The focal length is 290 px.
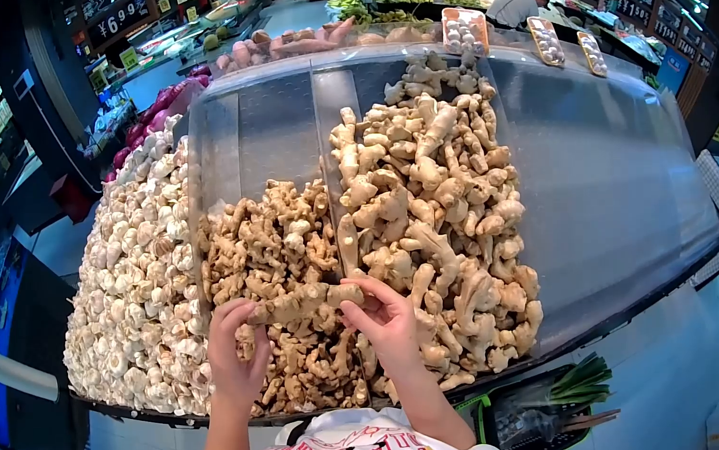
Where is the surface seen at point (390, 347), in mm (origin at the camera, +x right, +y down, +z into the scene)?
(33, 133, 298)

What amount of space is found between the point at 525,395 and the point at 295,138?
4.341 feet

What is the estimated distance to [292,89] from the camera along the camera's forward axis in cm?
64.7

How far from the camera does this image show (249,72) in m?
0.677

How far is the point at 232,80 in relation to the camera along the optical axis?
665 mm

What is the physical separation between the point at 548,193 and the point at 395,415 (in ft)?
2.061

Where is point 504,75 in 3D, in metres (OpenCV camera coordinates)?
(0.394, -0.427, 0.669)

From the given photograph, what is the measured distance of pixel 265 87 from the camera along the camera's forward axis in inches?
25.16

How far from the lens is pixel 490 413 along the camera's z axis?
0.823 metres

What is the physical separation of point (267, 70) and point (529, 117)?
0.710 metres

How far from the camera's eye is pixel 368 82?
651 millimetres

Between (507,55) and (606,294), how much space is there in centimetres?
76.3

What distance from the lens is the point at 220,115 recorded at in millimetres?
629

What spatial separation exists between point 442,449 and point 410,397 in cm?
8.9

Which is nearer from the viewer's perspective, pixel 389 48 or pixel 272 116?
pixel 272 116

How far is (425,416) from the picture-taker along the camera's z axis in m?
0.321

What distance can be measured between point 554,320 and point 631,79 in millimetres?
1146

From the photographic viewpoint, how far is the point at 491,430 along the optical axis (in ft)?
2.611

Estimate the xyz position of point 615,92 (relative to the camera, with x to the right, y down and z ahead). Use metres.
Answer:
(0.913, -0.510, 0.677)
